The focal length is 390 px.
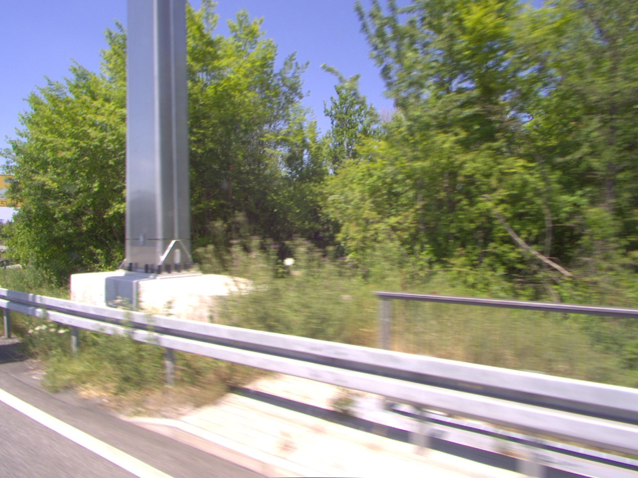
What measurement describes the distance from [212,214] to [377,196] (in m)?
5.25

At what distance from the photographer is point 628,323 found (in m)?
5.95

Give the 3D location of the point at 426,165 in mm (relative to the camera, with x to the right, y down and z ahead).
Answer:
(2146, -1404, 7869)

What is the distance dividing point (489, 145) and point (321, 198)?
624cm

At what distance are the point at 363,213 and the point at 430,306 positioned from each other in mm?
3629

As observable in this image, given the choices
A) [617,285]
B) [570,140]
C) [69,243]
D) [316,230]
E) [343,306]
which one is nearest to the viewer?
[343,306]

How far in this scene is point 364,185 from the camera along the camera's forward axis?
1033cm

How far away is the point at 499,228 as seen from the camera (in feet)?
26.6

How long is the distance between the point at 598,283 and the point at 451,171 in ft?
11.3

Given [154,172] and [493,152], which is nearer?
[154,172]

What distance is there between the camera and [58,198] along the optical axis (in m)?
12.6

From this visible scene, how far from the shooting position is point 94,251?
42.0ft

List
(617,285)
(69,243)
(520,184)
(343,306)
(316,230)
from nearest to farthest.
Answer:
(343,306)
(617,285)
(520,184)
(316,230)
(69,243)

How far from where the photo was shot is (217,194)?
11.6 metres

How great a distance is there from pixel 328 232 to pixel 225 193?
143 inches

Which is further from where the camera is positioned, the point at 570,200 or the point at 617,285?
the point at 570,200

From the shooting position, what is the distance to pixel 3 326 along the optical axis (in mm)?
6902

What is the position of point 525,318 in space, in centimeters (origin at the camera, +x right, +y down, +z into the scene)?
(330, 123, 630)

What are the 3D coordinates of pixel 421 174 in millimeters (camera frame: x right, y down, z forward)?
(2018, -1218, 7795)

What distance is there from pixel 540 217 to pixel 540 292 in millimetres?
1549

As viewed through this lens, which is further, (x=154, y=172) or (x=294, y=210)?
(x=294, y=210)

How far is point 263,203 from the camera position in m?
13.3

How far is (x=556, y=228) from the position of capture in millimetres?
9124
